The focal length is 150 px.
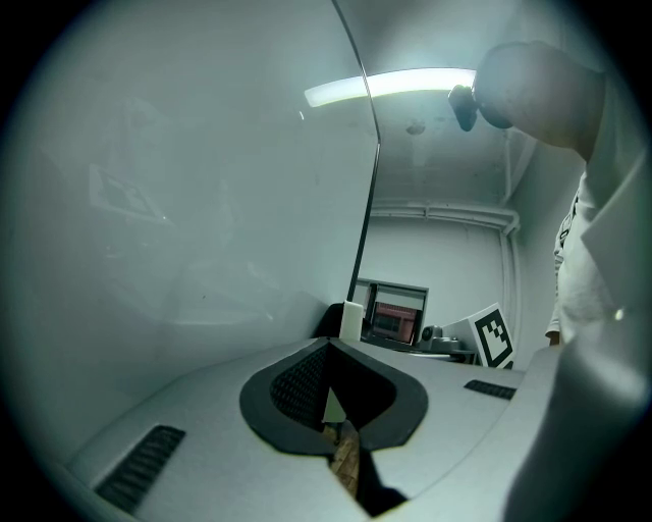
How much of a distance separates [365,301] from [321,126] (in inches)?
92.64

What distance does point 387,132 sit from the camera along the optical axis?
1.62 meters

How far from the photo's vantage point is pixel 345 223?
0.19 meters

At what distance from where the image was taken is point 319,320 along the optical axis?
0.15m

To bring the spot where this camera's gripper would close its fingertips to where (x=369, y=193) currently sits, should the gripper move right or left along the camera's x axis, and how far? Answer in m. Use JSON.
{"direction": "right", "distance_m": 0.075}

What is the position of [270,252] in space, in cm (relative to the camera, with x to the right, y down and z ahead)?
(-3.2, -0.5, 8.5)

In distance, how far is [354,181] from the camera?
196 millimetres

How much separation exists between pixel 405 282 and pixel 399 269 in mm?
211

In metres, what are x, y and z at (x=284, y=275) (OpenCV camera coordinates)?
(-0.027, 0.010, 0.098)

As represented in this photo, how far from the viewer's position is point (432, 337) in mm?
153

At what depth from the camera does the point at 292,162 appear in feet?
0.29

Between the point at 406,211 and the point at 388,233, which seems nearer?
the point at 406,211

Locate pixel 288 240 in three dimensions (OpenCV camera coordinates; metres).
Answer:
(-0.024, -0.013, 0.098)

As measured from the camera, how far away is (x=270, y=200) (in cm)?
7.9

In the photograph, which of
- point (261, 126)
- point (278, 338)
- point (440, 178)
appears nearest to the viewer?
point (261, 126)

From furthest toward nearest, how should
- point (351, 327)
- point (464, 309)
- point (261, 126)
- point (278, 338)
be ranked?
1. point (464, 309)
2. point (351, 327)
3. point (278, 338)
4. point (261, 126)

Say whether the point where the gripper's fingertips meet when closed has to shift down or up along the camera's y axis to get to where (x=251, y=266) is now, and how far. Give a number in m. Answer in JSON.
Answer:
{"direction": "up", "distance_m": 0.050}

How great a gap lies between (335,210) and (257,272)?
107 mm

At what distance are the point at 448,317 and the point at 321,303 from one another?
2.26 metres

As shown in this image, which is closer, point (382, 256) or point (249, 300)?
point (249, 300)

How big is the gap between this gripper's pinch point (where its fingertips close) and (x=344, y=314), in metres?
0.03

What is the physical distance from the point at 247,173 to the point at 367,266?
7.753 ft

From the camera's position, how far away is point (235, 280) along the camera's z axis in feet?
0.22

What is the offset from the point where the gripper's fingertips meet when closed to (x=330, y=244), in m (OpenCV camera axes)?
(-0.004, -0.070, 0.044)

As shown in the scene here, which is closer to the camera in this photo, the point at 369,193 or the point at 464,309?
the point at 369,193

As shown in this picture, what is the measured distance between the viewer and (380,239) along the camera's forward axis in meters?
2.35
